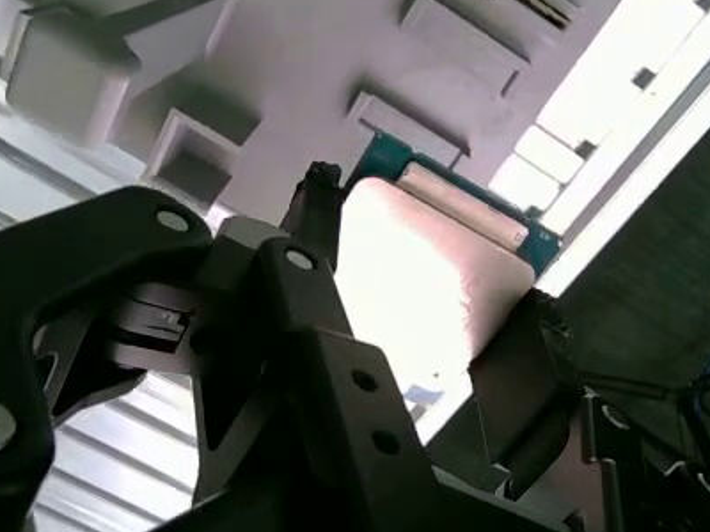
Of the two, pixel (600, 240) and pixel (581, 352), the one nearest the camera is pixel (600, 240).
Of the two, pixel (199, 57) and pixel (368, 311), the one nearest the camera is pixel (368, 311).
Of the two, pixel (190, 401) and pixel (425, 100), the one nearest the camera is pixel (425, 100).
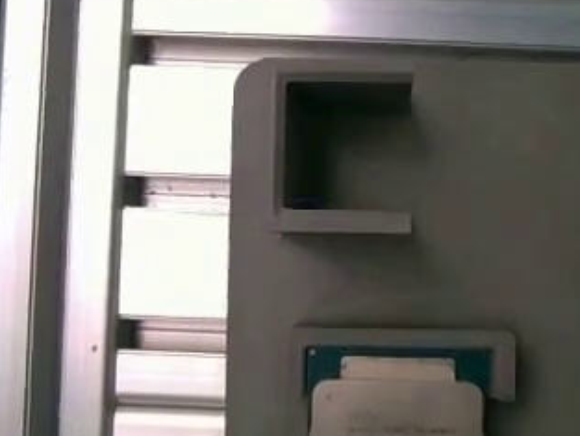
Of the two, pixel (173, 431) and pixel (412, 390), the one nearest the camera is pixel (412, 390).
